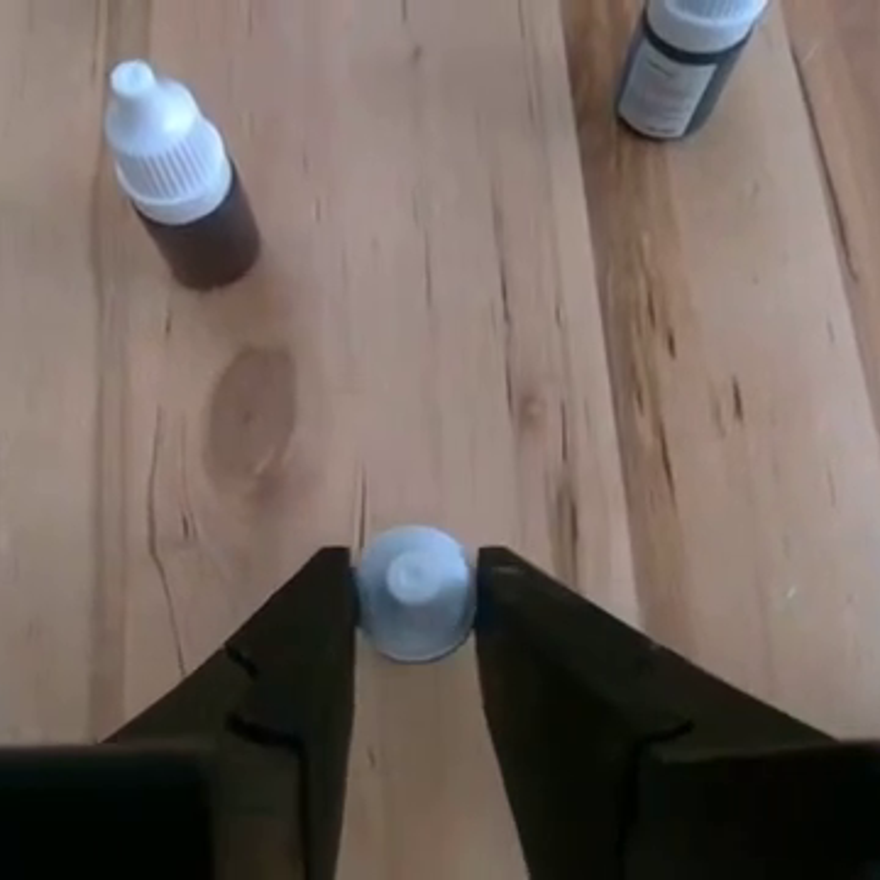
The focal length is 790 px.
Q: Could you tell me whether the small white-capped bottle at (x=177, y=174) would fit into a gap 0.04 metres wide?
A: Yes.
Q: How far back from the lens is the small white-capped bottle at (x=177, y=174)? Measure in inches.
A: 4.8 inches.
